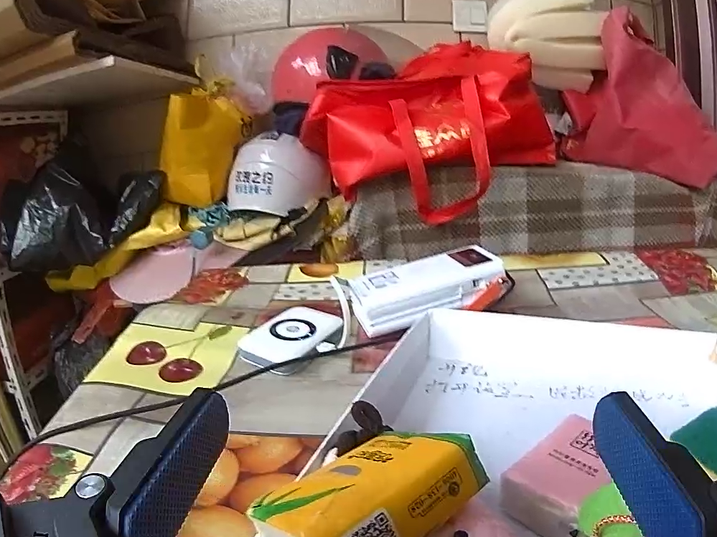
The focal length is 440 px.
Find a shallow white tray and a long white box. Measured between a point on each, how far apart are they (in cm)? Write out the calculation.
Shallow white tray: pixel (560, 352), depth ≈ 31.5 cm
Long white box: pixel (423, 287), depth ≈ 40.5 cm
Offset in the image plane ≈ 11.0 cm
Depth offset = 40.5 - 31.5 = 9.0 cm
Distance = √(offset in the image plane² + depth offset²) = √(11.0² + 9.0²) = 14.2 cm
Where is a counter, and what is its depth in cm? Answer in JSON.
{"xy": [689, 302], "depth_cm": 44.3}
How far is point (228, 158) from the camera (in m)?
0.784
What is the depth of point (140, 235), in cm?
72.2
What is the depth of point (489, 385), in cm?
30.9
